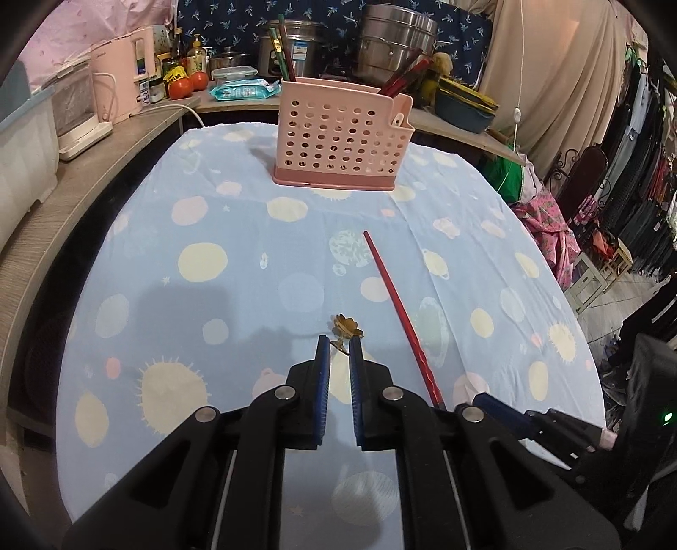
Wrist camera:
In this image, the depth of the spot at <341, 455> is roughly 15.7 centimeters.
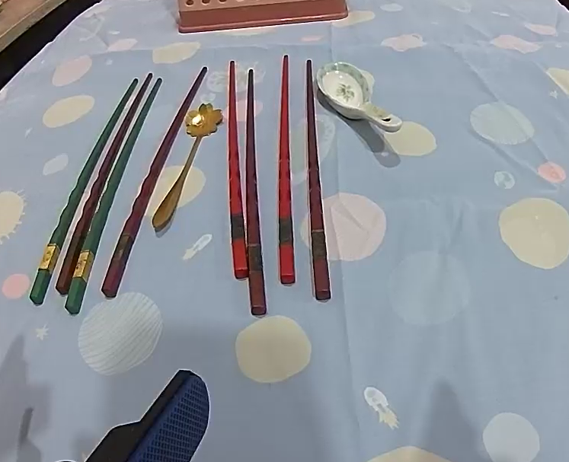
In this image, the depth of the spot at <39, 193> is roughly 31.7 centimeters.
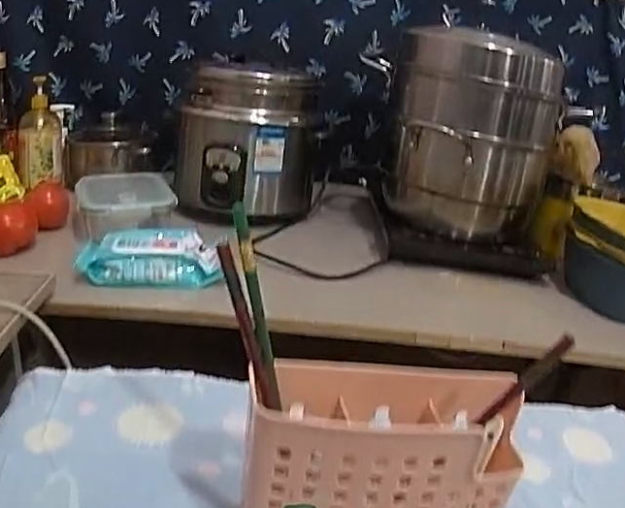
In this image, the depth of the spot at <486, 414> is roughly 33.5 centimeters.
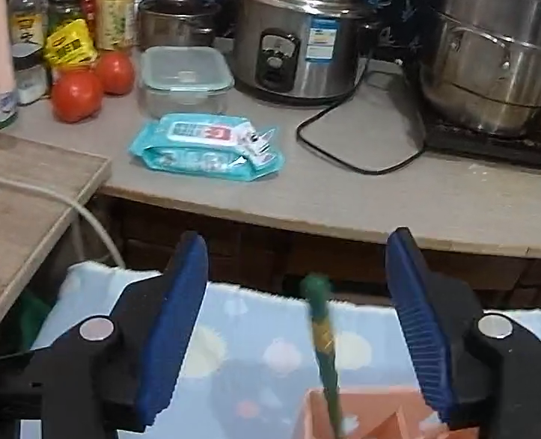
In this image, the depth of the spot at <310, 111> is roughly 80.5 centimeters.
